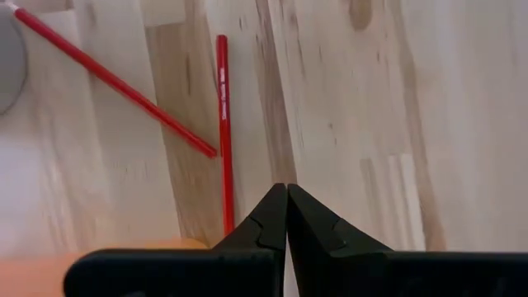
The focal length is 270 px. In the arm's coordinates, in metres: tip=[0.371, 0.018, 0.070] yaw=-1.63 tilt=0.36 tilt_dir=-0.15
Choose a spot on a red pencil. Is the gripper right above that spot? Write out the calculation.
Red pencil: pixel (26, 17)
Spot straight below the gripper: (276, 178)
Gap right in the image: about -0.168 m
Gap up in the image: about 0.108 m
Image right, in the arm's axes = (cos(yaw), sin(yaw)) = (cos(-1.63), sin(-1.63)) = (-0.059, -0.998)
Image up, in the arm's axes = (-sin(yaw), cos(yaw)) = (0.998, -0.059)
Move = gap right * image right + gap up * image up = -0.168 * (-0.059, -0.998) + 0.108 * (0.998, -0.059) = (0.118, 0.161) m
Goal = tip + move = (0.371, 0.018) + (0.118, 0.161) = (0.489, 0.179) m
Distance to move = sqrt(0.118^2 + 0.161^2) = 0.200 m
Lined up (within 0.02 m)? 0.200 >= 0.02, so no
